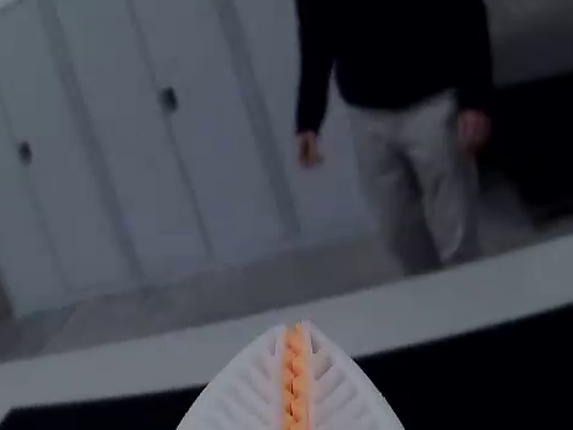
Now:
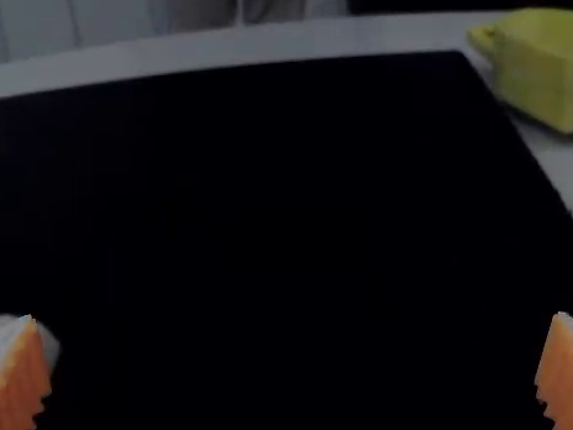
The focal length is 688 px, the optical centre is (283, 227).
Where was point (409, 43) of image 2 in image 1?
[530, 297]
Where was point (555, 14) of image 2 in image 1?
out of view
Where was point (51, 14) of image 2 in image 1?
[174, 224]
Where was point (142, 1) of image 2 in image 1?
[264, 206]
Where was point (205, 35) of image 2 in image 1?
[351, 303]
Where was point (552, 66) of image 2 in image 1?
out of view
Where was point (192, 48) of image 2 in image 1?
[342, 324]
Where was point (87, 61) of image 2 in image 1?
[247, 340]
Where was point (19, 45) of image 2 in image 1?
[146, 256]
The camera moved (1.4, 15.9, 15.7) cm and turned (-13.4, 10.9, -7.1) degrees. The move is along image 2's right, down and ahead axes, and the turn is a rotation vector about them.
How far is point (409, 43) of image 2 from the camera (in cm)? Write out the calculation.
Match in image 1: (530, 297)
Lens distortion: too large to triangulate
Depth: about 92.1 cm
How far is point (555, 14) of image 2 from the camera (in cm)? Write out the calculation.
Match in image 1: out of view, so can't triangulate
Depth: about 69.0 cm
